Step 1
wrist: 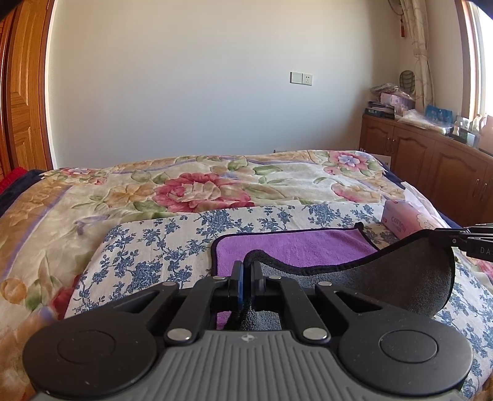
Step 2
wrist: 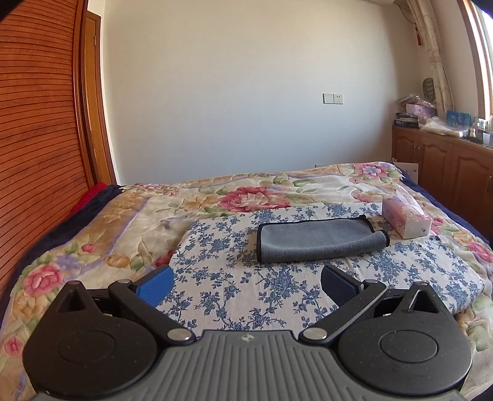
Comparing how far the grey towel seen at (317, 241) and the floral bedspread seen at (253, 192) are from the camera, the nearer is the grey towel.
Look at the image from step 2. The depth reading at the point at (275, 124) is 165.0cm.
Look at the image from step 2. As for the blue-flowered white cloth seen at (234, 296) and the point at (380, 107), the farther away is the point at (380, 107).
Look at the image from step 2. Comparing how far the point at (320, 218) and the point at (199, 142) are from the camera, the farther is the point at (199, 142).
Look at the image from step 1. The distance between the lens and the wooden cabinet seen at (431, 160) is 98.4cm.
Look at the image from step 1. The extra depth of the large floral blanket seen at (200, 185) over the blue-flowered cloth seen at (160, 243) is 27.5cm.
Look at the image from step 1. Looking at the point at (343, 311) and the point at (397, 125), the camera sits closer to the point at (343, 311).
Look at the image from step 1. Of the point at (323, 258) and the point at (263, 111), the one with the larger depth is the point at (263, 111).
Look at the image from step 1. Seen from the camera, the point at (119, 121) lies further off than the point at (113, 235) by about 90.3cm.
